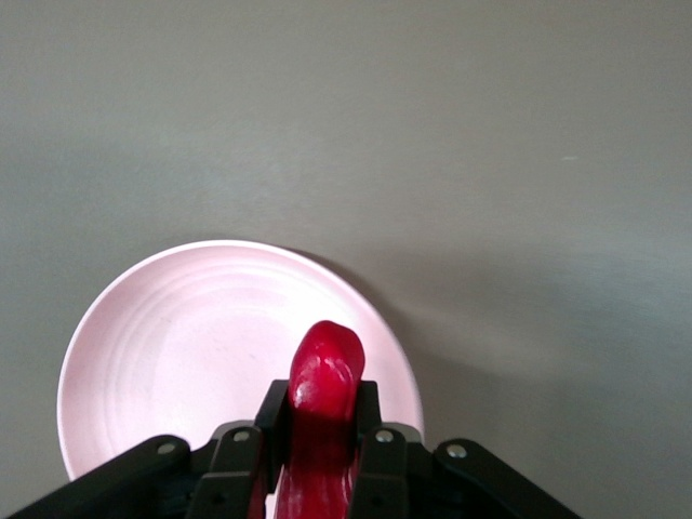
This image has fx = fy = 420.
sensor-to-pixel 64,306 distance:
251 mm.
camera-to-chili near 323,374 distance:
136 mm.
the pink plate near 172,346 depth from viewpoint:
241 mm.
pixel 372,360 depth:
225 mm.
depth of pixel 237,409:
241 mm.
